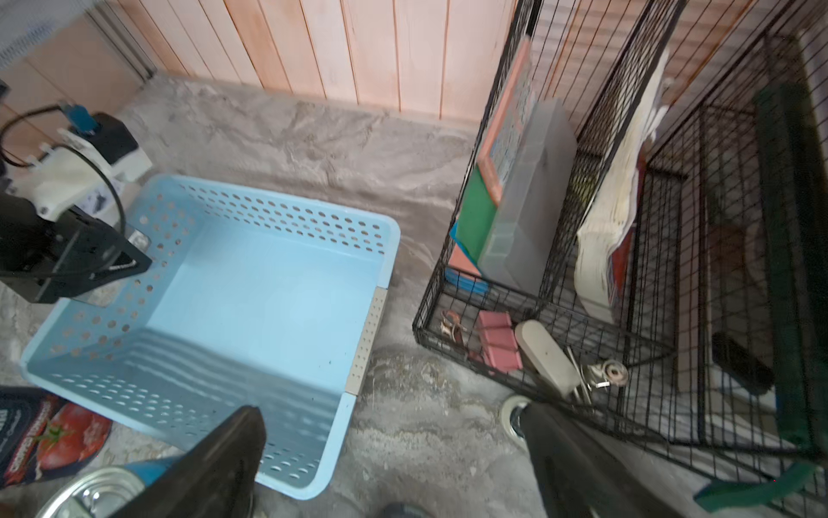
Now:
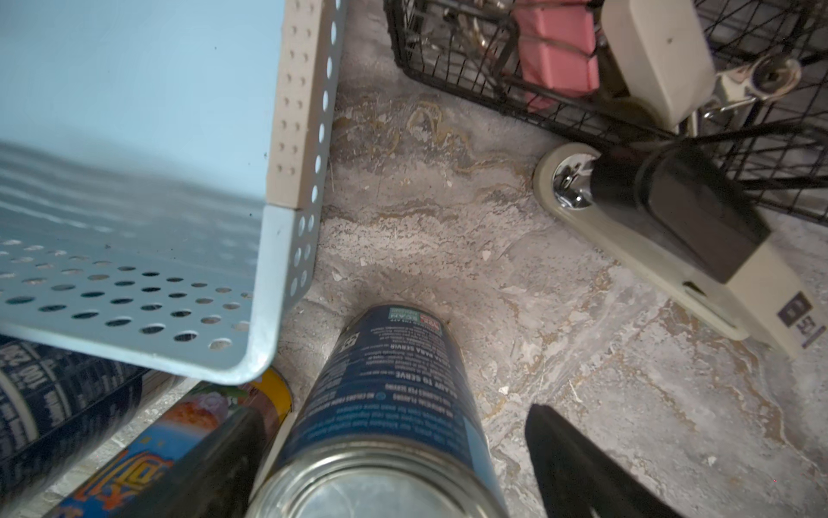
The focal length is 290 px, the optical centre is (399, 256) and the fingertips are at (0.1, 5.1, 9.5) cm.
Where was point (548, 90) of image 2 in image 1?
[494, 368]
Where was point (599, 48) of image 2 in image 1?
[519, 348]
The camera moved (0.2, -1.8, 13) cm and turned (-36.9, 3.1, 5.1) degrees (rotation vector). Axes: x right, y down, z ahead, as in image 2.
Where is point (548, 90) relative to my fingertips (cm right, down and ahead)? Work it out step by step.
In image 1: (494, 368)
Lens distortion: small, but non-square pixels can throw off triangulation
Depth by eye ≈ 13.0 cm
Right of the camera ≈ 6.8 cm
Down from the camera ≈ -6.9 cm
Offset = (right, down, depth) − fingertips = (6.8, -6.9, 13.0) − (0.1, 5.1, 9.5) = (6.7, -12.0, 3.5) cm
Between the fingers? no
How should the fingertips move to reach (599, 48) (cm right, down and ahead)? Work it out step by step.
In image 1: (519, 348)
Lens distortion: small
With the camera's turn undone = (519, 348) rotated by (36.9, -3.1, -5.1) degrees = (502, 144)
Parallax in x = 502 − 599 = -97 px
Pixels from centre = 502 − 399 = 103 px
Depth = (focal length × move right − pixels from centre × move ahead) / parallax = (290 × 0.2 − 103 × 13) / (-97) = (58 − 1339) / (-97) = -1281 / (-97) = 13.2 cm
Right of the camera ≈ 9.2 cm
Down from the camera ≈ -8.8 cm
Offset = (right, down, depth) − fingertips = (9.2, -8.8, 13.2) − (0.1, 5.1, 9.5) = (9.1, -13.9, 3.7) cm
Between the fingers? no
